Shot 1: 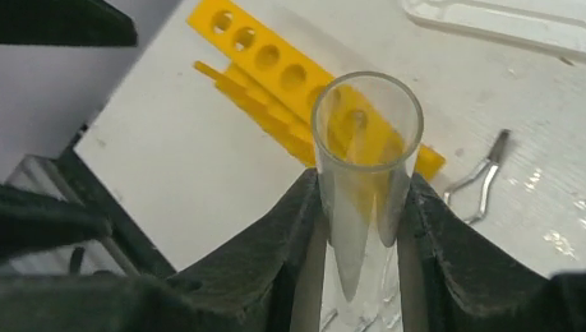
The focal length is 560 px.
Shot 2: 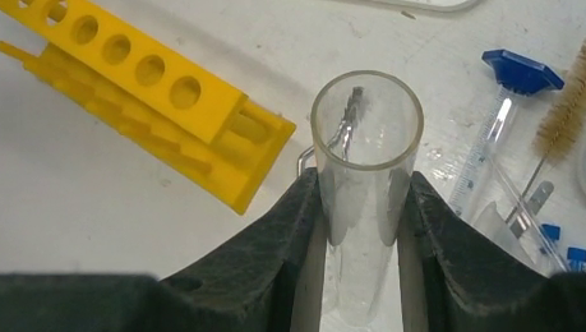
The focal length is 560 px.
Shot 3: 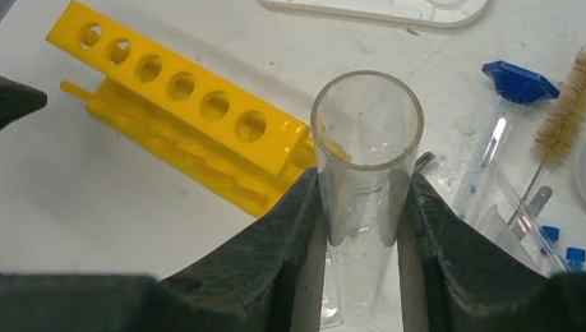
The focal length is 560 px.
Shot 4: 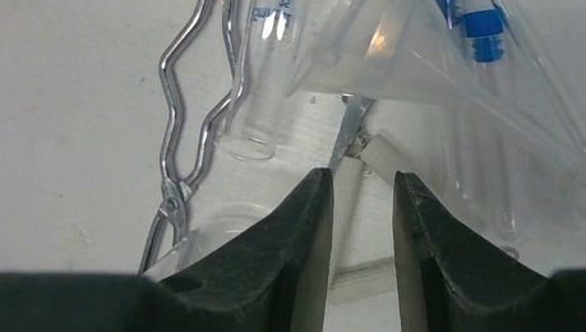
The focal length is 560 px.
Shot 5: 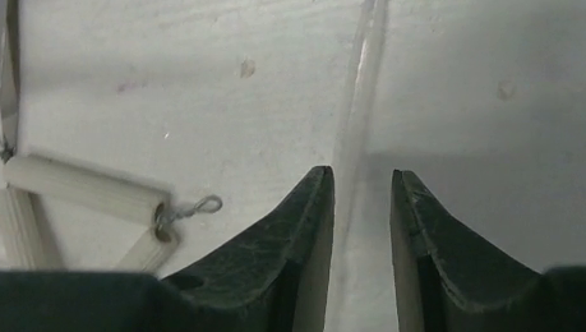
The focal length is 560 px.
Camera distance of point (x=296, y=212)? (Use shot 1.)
around 11.0 cm
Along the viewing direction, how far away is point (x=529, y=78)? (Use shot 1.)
around 41.5 cm
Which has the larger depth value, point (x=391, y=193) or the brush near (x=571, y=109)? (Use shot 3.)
the brush near (x=571, y=109)
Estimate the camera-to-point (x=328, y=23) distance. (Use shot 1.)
around 52.4 cm
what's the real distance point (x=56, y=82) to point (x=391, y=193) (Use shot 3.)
around 50.7 cm
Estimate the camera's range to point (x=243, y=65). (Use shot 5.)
around 17.4 cm
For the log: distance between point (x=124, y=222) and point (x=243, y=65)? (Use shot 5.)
around 6.9 cm
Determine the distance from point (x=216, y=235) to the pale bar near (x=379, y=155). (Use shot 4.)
around 7.7 cm
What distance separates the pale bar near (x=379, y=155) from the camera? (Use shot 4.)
around 20.7 cm
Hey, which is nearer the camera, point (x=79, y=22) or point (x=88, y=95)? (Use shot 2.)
point (x=79, y=22)
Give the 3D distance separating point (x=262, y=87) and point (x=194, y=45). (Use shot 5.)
around 2.5 cm
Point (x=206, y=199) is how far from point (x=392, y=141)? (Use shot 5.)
around 6.5 cm
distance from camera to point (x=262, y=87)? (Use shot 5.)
around 17.4 cm
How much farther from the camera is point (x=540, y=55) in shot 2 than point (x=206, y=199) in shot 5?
19.1 cm
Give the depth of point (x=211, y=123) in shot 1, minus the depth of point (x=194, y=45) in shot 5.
39.0 cm
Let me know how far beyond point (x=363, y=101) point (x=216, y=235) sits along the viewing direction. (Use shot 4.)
around 3.4 cm
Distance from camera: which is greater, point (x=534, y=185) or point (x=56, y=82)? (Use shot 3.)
point (x=56, y=82)
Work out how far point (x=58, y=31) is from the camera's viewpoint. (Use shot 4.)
around 23.2 cm
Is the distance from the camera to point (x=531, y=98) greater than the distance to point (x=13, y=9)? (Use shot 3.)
no
